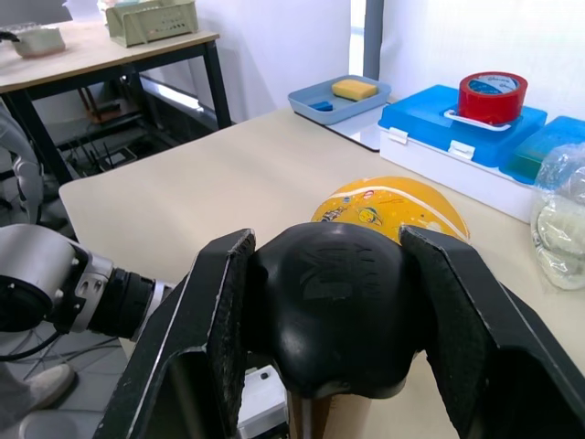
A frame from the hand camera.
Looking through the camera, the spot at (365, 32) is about 986 millimetres away.
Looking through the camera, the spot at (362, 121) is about 808 millimetres away.
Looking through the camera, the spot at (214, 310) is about 62 millimetres away.
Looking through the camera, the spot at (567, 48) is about 674 millimetres away.
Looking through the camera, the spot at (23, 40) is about 1355 millimetres away.
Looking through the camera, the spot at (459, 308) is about 66 millimetres away.
